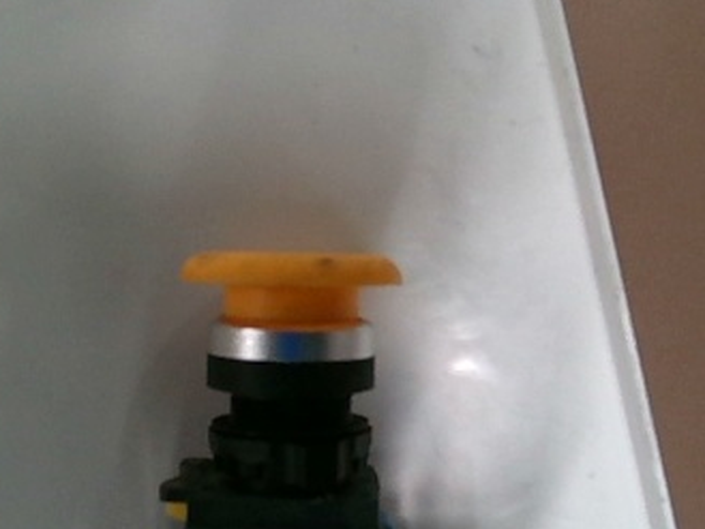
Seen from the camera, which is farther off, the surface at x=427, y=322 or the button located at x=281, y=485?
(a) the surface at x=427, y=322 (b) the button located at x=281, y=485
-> a
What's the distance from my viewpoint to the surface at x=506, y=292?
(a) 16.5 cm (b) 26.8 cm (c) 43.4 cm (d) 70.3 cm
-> a
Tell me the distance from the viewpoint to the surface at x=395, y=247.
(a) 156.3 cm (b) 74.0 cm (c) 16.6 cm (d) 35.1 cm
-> c
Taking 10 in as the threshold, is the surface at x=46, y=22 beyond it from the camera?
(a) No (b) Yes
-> a
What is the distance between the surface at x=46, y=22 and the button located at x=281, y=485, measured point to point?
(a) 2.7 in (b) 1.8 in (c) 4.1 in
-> c
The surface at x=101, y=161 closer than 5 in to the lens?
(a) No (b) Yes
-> a
